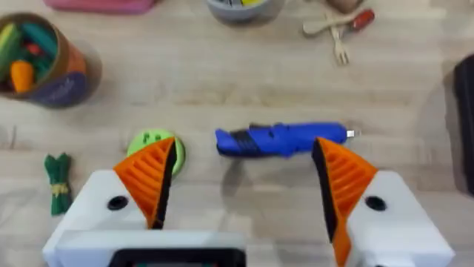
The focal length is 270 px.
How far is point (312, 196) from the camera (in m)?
0.429
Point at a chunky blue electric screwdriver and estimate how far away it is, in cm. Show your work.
Location: (281, 139)
Edges: (216, 142), (347, 138)
Size in pixels = √((347 - 216)² + (142 - 138)²) = 131 px
Physical size ≈ 20.1 cm
Depth = focal length × physical size / size in pixels = 270 × 20.1 / 131 = 41.4 cm
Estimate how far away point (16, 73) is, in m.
0.400
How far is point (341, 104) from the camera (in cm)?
46.4
